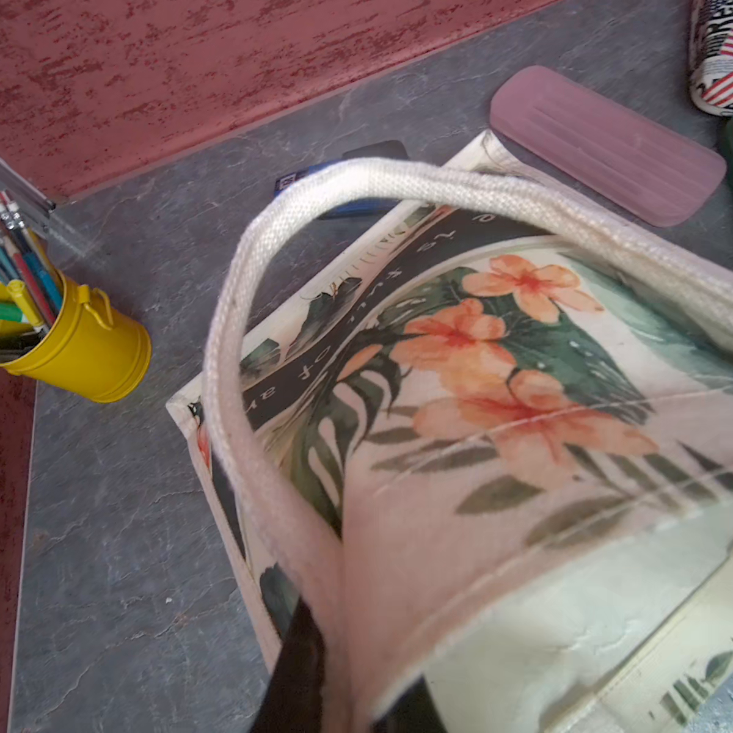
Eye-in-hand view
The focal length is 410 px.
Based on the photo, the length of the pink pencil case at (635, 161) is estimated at 218 mm.
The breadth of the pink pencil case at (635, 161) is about 82 mm.
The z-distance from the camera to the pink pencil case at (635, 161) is 377 mm.
